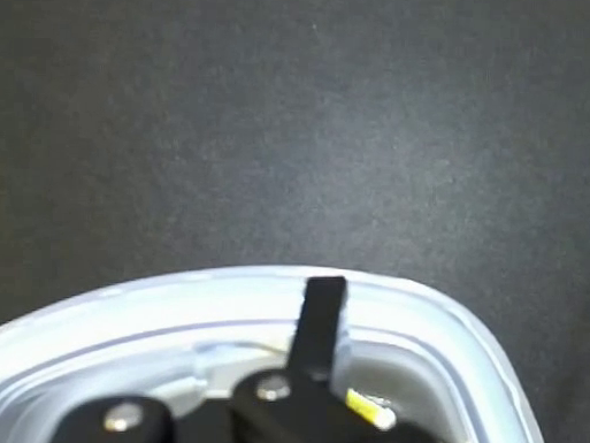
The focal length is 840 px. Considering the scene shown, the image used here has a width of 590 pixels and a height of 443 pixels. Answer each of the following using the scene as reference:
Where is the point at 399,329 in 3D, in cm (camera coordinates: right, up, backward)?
(2.9, -3.0, -23.5)

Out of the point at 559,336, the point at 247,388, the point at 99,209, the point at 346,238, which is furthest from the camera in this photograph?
the point at 99,209

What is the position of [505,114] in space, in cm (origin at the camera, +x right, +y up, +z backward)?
(7.4, 3.8, -29.1)

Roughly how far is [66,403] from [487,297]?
0.137 meters

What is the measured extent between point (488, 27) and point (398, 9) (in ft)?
0.110

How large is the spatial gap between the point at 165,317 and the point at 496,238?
0.112m

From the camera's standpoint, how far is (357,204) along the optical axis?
29.4 cm

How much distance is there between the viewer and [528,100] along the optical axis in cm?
29.1

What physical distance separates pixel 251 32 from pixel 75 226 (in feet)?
0.308

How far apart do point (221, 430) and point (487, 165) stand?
195 millimetres

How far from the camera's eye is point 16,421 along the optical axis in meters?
0.262

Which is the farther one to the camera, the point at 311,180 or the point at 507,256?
the point at 311,180

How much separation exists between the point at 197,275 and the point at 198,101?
0.089 meters

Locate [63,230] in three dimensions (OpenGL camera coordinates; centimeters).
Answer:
(-8.0, -0.3, -31.4)

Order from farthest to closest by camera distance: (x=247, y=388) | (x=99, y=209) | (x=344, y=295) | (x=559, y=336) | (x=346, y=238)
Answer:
1. (x=99, y=209)
2. (x=346, y=238)
3. (x=559, y=336)
4. (x=344, y=295)
5. (x=247, y=388)

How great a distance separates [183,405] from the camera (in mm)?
269

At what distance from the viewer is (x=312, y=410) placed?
11.1 cm

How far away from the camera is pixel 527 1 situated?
29.9 cm

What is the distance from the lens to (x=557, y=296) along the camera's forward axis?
273 millimetres

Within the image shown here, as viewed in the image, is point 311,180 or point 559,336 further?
point 311,180

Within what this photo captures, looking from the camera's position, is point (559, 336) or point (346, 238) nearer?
point (559, 336)

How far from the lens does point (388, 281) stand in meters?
0.237

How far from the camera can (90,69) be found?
0.327 meters
